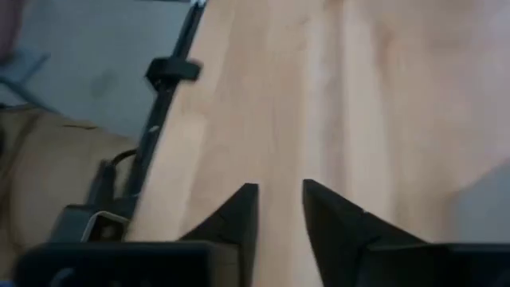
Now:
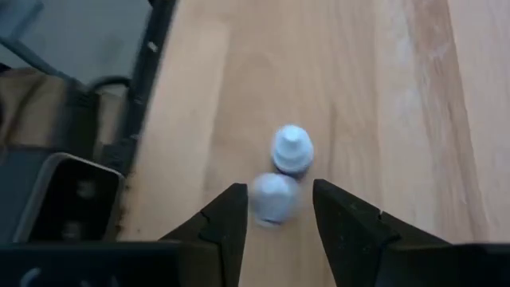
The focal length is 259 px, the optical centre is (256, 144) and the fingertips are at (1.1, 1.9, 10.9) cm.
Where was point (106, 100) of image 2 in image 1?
[120, 167]
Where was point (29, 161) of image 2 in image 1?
[81, 216]
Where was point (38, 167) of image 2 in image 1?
[87, 221]
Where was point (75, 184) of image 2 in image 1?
[100, 229]
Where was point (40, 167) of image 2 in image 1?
[88, 220]
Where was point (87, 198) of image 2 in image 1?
[106, 237]
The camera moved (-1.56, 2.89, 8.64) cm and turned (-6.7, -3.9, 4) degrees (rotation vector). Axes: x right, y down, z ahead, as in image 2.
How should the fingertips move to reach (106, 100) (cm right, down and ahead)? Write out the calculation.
In image 1: (120, 167)
Lens distortion: small
Corrected for the turn = (120, 167) rotated by (6.7, 3.9, -4) degrees = (143, 145)
Shift in y = 145 - 100 = 45 px
Pixels from centre = 145 - 144 = 1 px
Depth = (focal length · move down - pixels from centre · move ahead) / shift = (259 · 2.89 - 1 · 8.64) / 45 = (748.51 - 8.64) / 45 = 739.87 / 45 = 16.4 cm
Right of the camera = (x - centre x) · depth / focal length = (106 - 256) · 16.4 / 259 = -9.5 cm
Down from the camera = (y - centre y) · depth / focal length = (100 - 144) · 16.4 / 259 = -2.8 cm
From the fingertips = (right, down, depth) - fingertips = (-9.5, -2.8, 16.4) - (1.1, 1.9, 10.9) = (-10.6, -4.7, 5.5) cm
Would the fingertips close on that exact spot? no
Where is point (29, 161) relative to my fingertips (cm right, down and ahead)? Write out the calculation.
In image 1: (81, 216)
Lens distortion: small
Corrected for the turn = (81, 216) rotated by (6.7, 3.9, -4) degrees = (114, 193)
Shift in x = 114 - 29 = 85 px
Pixels from centre = 114 - 256 = -142 px
Depth = (focal length · move right - pixels from centre · move ahead) / shift = (259 · (-1.56) - (-142) · 8.64) / 85 = (-404.04 - (-1226.88)) / 85 = 822.84 / 85 = 9.7 cm
Right of the camera = (x - centre x) · depth / focal length = (29 - 256) · 9.7 / 259 = -8.5 cm
Down from the camera = (y - centre y) · depth / focal length = (161 - 144) · 9.7 / 259 = 0.6 cm
From the fingertips = (right, down, depth) - fingertips = (-8.5, 0.6, 9.7) - (1.1, 1.9, 10.9) = (-9.6, -1.3, -1.2) cm
Would the fingertips close on that exact spot? no
